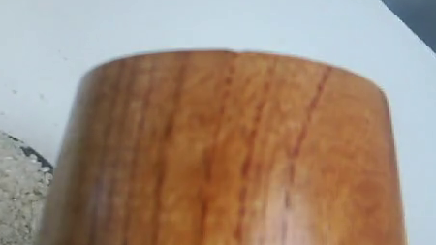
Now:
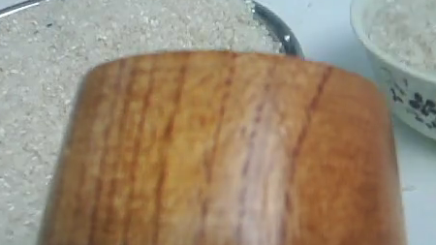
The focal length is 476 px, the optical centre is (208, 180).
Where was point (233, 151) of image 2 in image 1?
moved
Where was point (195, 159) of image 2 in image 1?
moved
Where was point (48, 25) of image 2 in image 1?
out of view
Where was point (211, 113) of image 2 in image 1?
moved
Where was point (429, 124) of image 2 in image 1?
out of view
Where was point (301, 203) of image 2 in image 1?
moved
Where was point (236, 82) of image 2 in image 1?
moved
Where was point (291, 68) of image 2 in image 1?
moved
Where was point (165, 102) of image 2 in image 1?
moved
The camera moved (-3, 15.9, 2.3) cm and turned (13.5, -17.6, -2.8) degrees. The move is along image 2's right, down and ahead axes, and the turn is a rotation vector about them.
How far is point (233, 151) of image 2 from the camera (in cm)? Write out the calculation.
Match in image 1: it moved, so can't triangulate
Estimated depth ≈ 7.2 cm
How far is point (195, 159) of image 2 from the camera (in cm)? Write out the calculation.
Match in image 1: it moved, so can't triangulate
Estimated depth ≈ 7.2 cm
